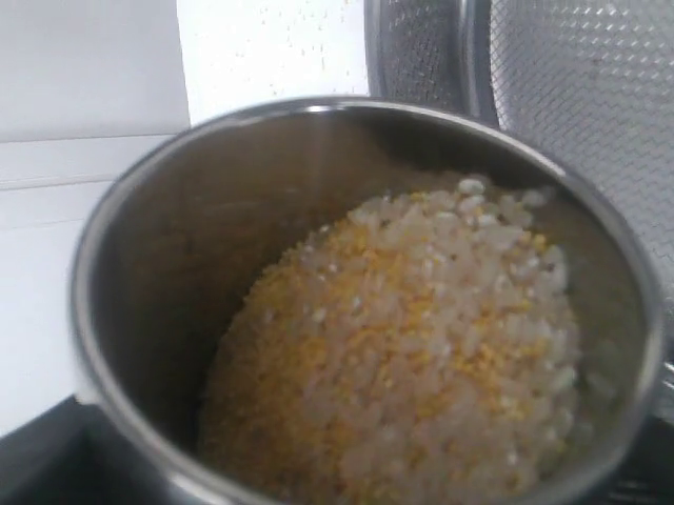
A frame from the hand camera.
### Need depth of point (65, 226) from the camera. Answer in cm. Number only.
78.7

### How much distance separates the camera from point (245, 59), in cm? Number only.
34.7

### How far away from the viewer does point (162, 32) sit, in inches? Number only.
33.3

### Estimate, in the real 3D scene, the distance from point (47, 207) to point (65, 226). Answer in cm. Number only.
3.7

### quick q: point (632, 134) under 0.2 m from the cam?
yes

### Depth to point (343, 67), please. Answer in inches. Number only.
10.4

